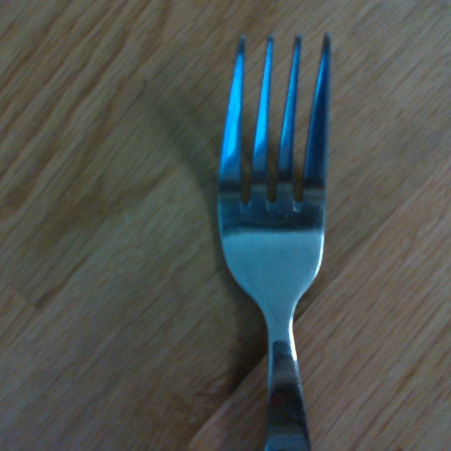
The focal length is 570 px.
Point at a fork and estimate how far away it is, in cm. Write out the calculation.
Location: (272, 240)
Opposite edges: (221, 239), (322, 243)
Span in pixels = √((322 − 221)² + (243 − 239)²) = 101 px
Actual span ≈ 2.5 cm
Distance = focal length × actual span / span in pixels = 570 × 2.5 / 101 = 14.1 cm
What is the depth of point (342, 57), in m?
0.148
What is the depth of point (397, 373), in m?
0.145
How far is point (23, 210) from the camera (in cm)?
14.5
